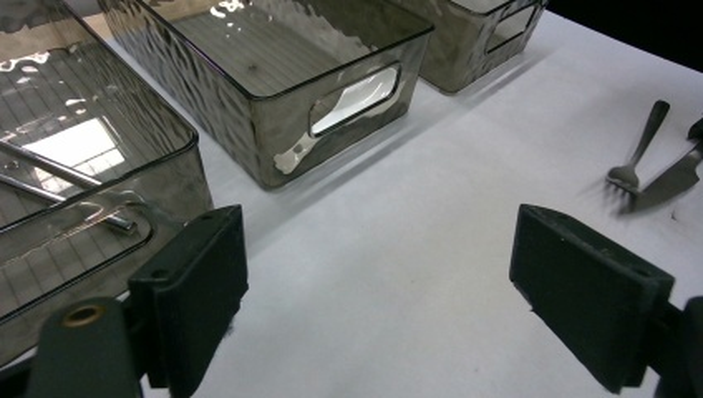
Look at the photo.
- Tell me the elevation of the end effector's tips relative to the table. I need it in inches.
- roughly 4.0 inches
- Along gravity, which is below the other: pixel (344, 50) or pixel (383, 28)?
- pixel (344, 50)
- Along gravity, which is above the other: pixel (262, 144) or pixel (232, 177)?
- pixel (262, 144)
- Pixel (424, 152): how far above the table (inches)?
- roughly 0.0 inches
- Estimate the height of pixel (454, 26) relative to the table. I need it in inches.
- roughly 2.3 inches
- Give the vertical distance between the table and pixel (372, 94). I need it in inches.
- roughly 1.3 inches
